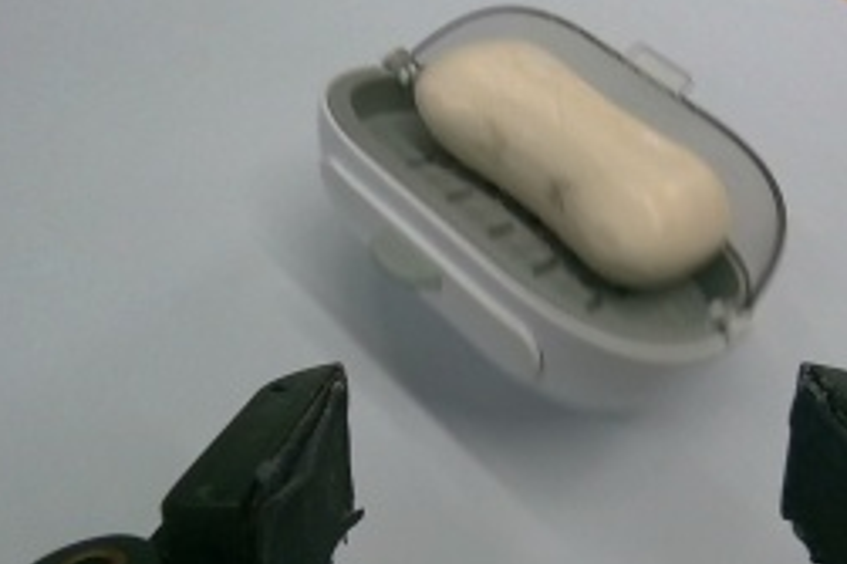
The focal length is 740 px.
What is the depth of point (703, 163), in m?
0.189
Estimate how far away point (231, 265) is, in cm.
23.7
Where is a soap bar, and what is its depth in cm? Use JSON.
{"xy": [605, 180], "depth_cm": 18.2}
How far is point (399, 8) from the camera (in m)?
0.295
